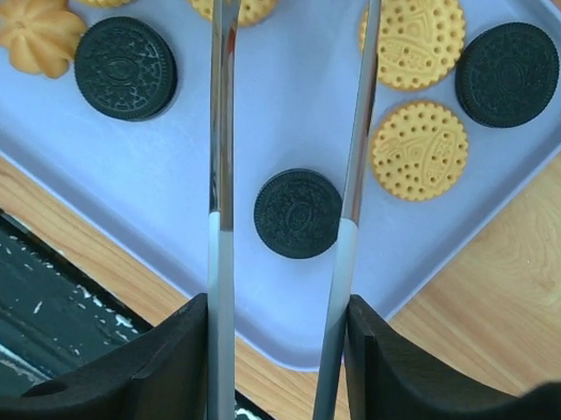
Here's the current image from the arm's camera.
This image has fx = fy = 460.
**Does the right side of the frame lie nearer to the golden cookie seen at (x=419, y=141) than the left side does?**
Yes

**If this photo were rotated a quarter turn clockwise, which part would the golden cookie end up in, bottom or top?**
Bottom

